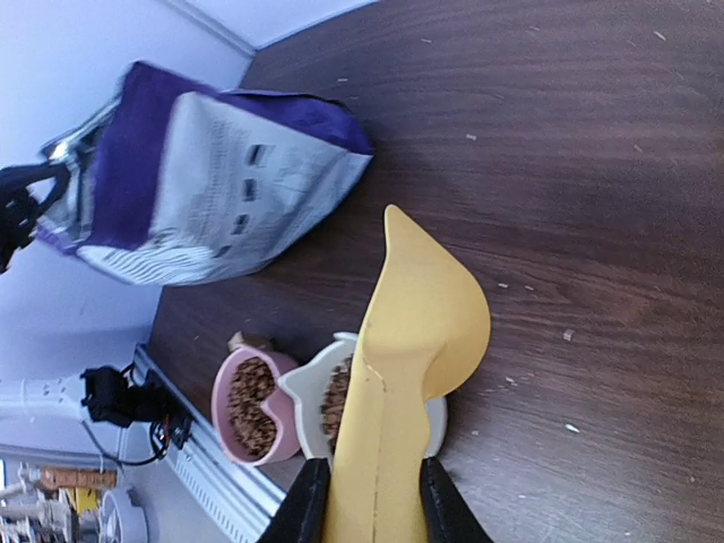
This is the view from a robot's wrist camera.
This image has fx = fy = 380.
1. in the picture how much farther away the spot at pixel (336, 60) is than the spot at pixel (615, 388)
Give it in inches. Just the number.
12.3
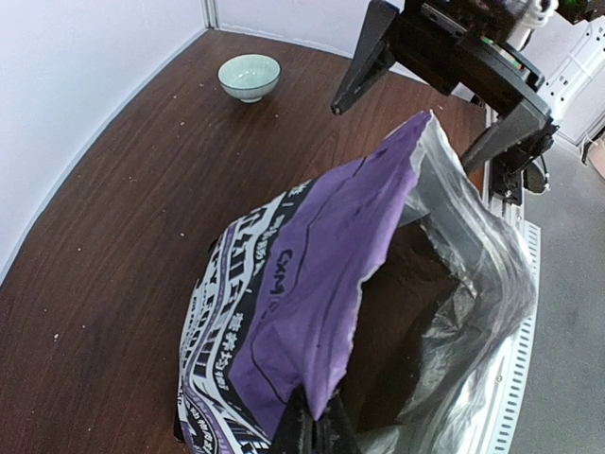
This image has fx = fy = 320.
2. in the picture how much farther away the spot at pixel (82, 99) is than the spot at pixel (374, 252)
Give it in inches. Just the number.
14.1
